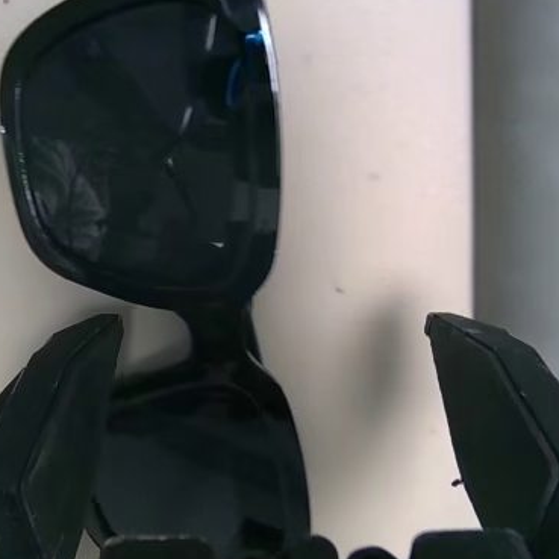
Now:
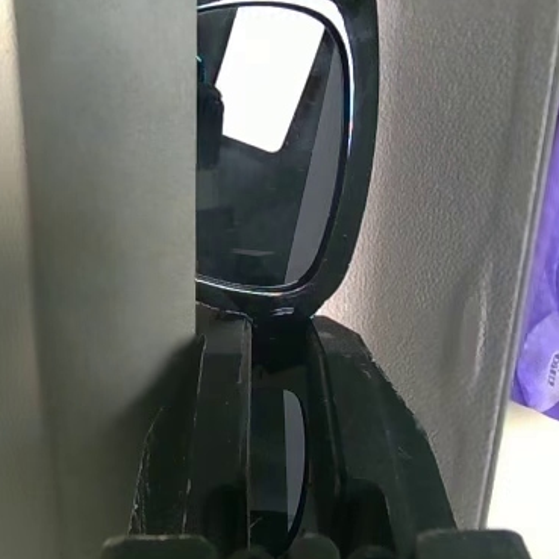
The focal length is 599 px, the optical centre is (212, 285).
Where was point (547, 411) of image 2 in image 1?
out of view
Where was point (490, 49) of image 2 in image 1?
out of view
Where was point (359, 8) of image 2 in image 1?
moved
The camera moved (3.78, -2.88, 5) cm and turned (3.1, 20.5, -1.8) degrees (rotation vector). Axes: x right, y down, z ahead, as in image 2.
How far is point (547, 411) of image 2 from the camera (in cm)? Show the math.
Same point in image 1: out of view, so can't triangulate
Depth by eye ≈ 21.4 cm
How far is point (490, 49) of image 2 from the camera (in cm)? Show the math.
Same point in image 1: out of view, so can't triangulate
Depth by eye ≈ 11.9 cm
